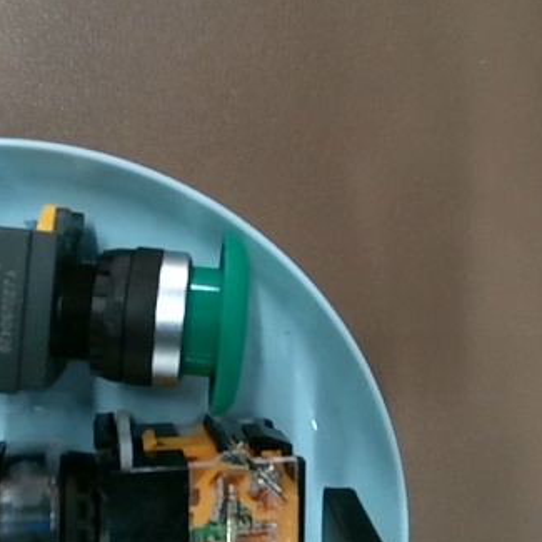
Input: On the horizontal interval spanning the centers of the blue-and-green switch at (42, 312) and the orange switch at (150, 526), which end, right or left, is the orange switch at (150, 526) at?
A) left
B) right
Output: B
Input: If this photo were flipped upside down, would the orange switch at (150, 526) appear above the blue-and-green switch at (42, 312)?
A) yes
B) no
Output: A
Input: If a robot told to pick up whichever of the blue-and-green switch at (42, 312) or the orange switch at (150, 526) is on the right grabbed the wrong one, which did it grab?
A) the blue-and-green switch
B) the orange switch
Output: A
